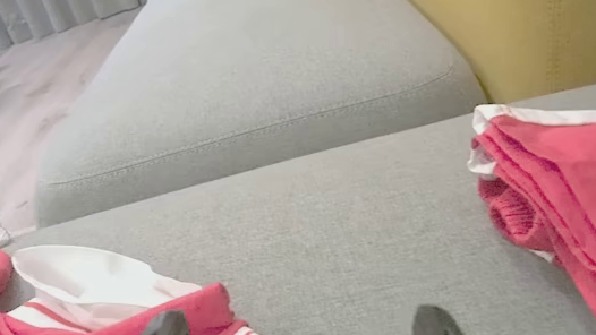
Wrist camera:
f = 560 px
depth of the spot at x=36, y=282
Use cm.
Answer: Approximately 30cm
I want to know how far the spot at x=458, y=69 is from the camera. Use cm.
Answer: Approximately 68cm
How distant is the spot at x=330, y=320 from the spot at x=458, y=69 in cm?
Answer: Approximately 48cm
